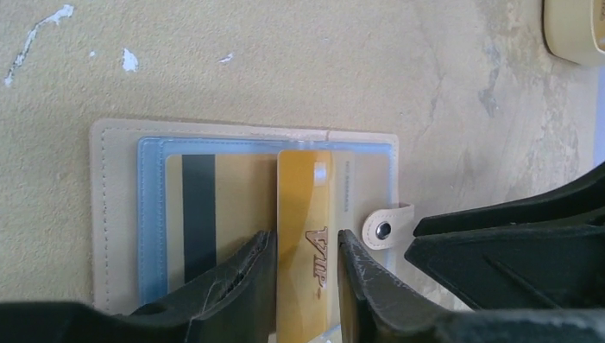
What's the distance to the spot at (x=599, y=53) from the camera position? In cm, please. -> It's 35.1 centimeters away.
What is the distance between the camera and the spot at (x=431, y=63)? In cm, please. -> About 24.0 centimeters.
Compute the depth of the spot at (x=303, y=75) in camera coordinates. In cm, please. -> The spot at (x=303, y=75) sits about 17.6 centimeters away.
How far away from the viewer does the spot at (x=596, y=235) sit? In cm, please. -> It's about 13.7 centimeters away.
Depth reading at the spot at (x=456, y=169)? In cm, please. -> 27.0 centimeters or so.
